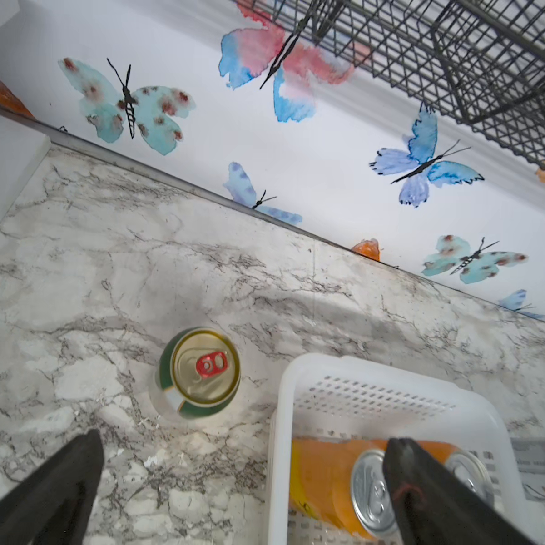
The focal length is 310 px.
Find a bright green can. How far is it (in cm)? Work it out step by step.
Pixel: (197, 373)
Edge pixels: (158, 365), (238, 385)
Size in the image = sqrt((238 - 158)^2 + (385 - 365)^2) = 82 px
Actual size: about 6.1 cm
Distance = focal length * actual size / size in the image = 310 * 6.1 / 82 = 23.1 cm
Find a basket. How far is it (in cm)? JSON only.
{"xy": [345, 396], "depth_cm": 31.1}
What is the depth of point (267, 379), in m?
0.358
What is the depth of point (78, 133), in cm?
40.6
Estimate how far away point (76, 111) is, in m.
0.380
